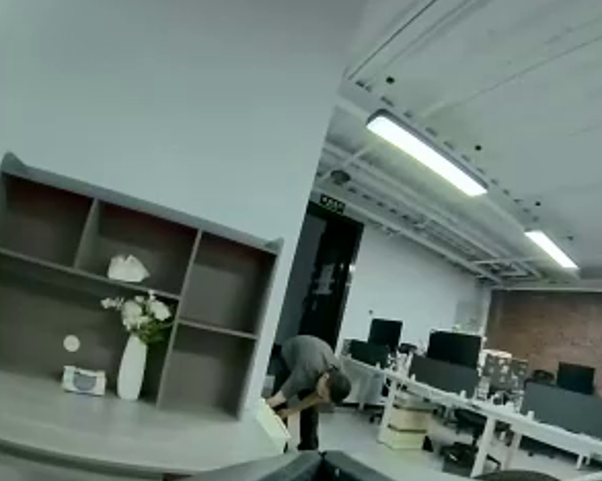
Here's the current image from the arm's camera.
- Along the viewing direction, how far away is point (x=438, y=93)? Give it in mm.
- Point (x=438, y=93) sits about 2131 mm away.
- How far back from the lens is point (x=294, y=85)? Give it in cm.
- I'd estimate 124.9 cm.
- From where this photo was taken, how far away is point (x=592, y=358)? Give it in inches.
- Roughly 121.9 in.
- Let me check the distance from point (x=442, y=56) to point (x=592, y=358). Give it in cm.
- 438.8 cm
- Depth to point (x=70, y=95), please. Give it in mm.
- The camera is 901 mm from point (x=70, y=95).
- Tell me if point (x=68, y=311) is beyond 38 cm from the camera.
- yes
